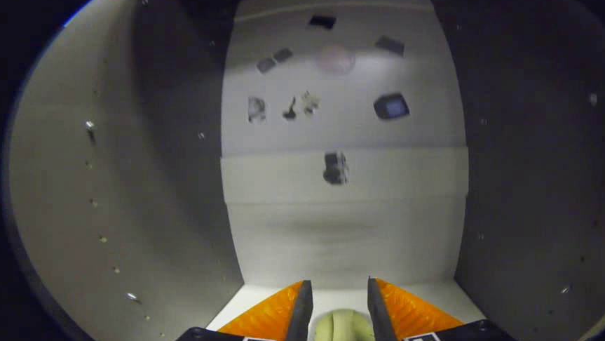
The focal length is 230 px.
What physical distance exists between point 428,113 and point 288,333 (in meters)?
0.30

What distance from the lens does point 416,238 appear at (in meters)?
0.26

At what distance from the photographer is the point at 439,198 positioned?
25.4cm

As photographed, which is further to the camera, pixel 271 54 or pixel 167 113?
pixel 271 54

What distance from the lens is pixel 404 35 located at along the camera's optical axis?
260 millimetres

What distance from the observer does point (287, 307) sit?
9.8 centimetres

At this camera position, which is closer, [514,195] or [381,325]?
[381,325]

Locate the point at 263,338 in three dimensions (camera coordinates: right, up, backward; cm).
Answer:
(-2.0, -7.7, -6.9)

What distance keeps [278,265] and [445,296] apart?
24.5 centimetres

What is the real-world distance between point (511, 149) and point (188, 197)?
346 mm

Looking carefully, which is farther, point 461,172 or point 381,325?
point 461,172

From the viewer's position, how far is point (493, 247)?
0.17 metres

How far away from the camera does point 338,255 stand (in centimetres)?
28.7

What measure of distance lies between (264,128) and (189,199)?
144 mm

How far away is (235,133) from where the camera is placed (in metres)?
0.32

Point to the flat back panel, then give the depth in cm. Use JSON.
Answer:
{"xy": [347, 231], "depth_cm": 28.2}

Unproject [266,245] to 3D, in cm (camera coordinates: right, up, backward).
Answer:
(-5.3, -12.0, -30.7)

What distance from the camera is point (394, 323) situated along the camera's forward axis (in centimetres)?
6.9
